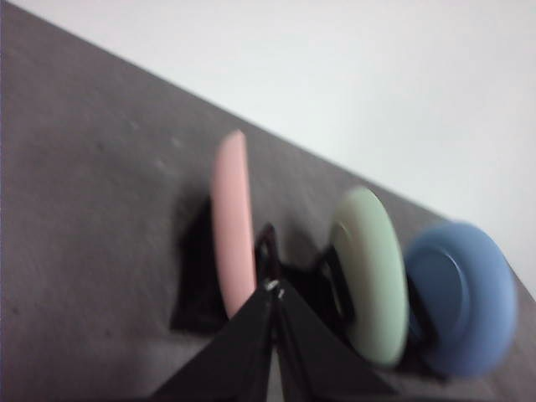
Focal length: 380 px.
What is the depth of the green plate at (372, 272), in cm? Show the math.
Real size ≈ 18.0 cm
Opposite edges: (355, 189), (388, 366)
Apparent size = √((388 − 355)² + (366 − 189)²) = 180 px
Depth = focal length × real size ÷ apparent size = 380 × 18.0 ÷ 180 = 38.0 cm
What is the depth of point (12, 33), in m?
0.552
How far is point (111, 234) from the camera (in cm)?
39.8
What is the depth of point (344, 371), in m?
0.074
